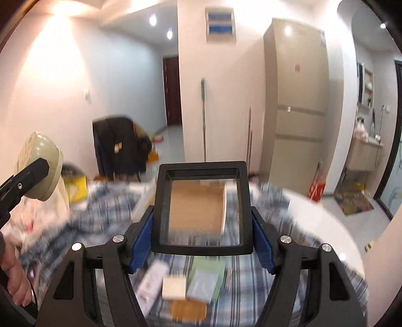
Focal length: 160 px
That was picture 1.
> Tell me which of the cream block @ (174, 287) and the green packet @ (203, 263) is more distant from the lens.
The green packet.
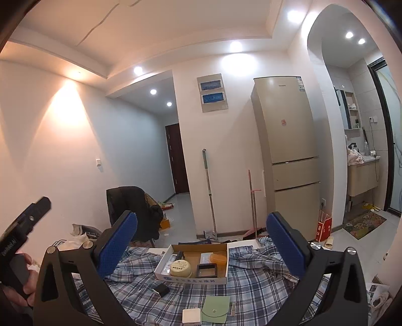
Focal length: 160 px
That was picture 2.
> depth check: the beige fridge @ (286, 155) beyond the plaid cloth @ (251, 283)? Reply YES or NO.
YES.
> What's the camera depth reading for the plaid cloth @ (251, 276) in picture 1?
25.4 cm.
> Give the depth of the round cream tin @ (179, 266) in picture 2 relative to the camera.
42.6 cm.
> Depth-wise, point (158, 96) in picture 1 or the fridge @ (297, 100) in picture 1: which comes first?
The fridge @ (297, 100) in picture 1.
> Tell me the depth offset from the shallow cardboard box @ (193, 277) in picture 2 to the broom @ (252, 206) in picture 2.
115.9 cm.
